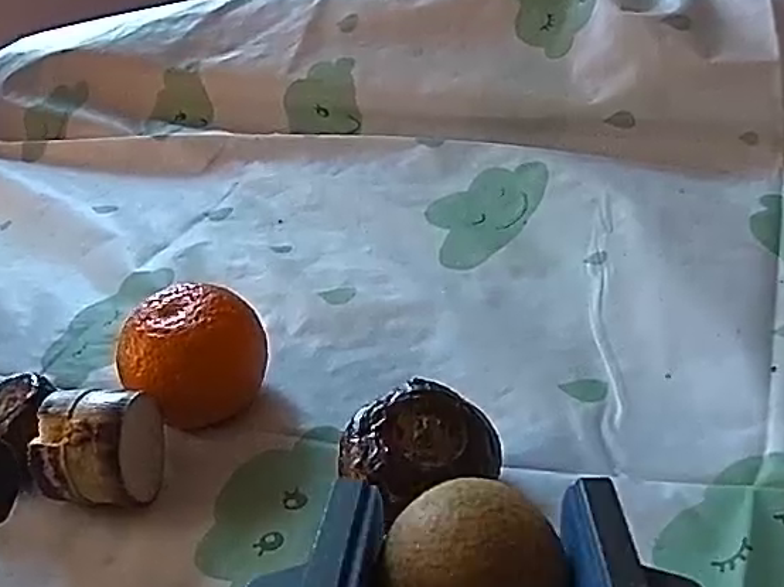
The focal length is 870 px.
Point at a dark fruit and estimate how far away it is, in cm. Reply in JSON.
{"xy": [418, 436], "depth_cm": 20.4}
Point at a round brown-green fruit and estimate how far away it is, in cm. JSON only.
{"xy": [471, 583], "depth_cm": 10.0}
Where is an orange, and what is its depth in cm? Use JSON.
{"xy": [188, 347], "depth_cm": 23.9}
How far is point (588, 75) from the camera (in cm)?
37.6
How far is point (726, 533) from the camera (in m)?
0.187
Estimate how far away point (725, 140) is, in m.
0.354
